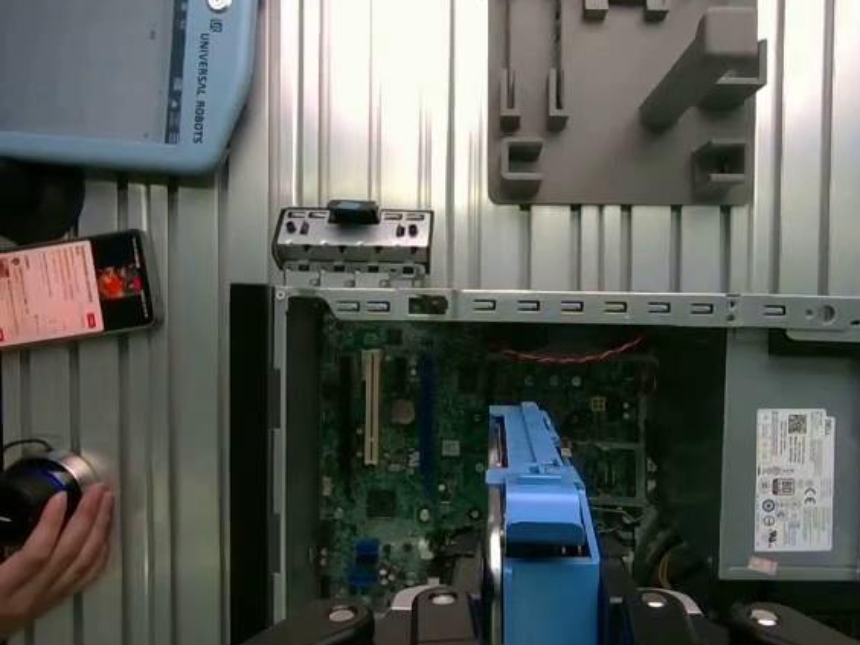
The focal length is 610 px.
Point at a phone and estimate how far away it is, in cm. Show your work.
Pixel: (86, 287)
Edges: (68, 241), (81, 336)
Apparent size = √((81 − 68)² + (336 − 241)²) = 96 px
Actual size ≈ 7.4 cm
Depth = focal length × actual size / apparent size = 610 × 7.4 / 96 = 47.0 cm
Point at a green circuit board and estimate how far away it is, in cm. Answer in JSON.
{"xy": [407, 388], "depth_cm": 46.1}
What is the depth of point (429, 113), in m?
0.471
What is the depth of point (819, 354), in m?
0.315
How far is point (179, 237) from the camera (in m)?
0.475
